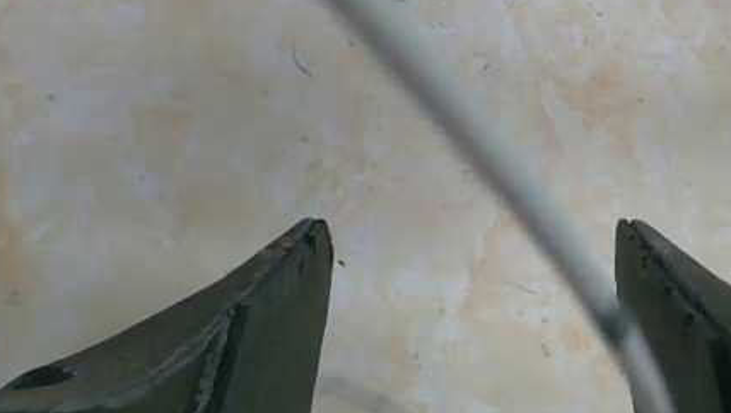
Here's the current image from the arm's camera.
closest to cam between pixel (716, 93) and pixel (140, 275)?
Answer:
Pixel (140, 275)
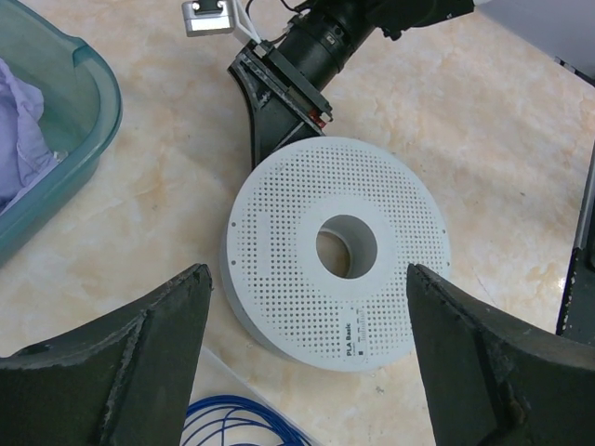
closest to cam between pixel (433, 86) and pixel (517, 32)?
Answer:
Pixel (433, 86)
